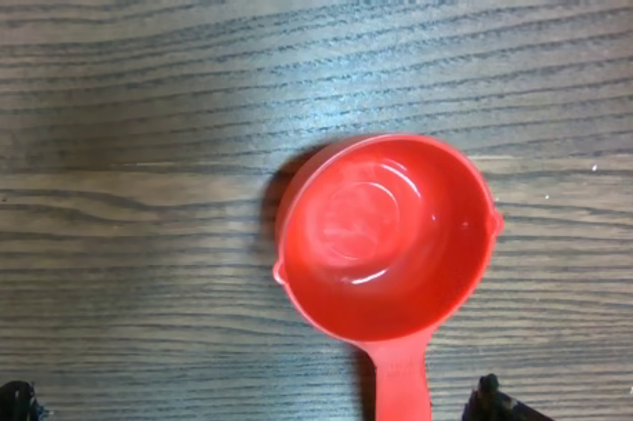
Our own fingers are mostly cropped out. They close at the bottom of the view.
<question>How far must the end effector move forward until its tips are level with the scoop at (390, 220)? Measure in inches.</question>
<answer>2.8 in</answer>
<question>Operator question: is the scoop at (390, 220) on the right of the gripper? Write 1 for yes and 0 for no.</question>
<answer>1</answer>
